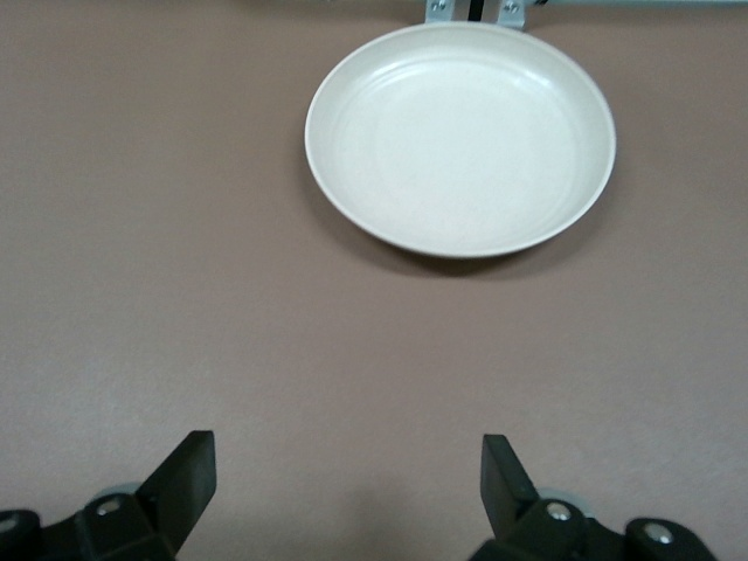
* **lateral correction for the cream-white plate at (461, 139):** 2.7 inches to the right
* **the cream-white plate vertical alignment error from the gripper axis, hand camera:** 5.9 inches up
* **the cream-white plate depth estimate:** 12.4 inches
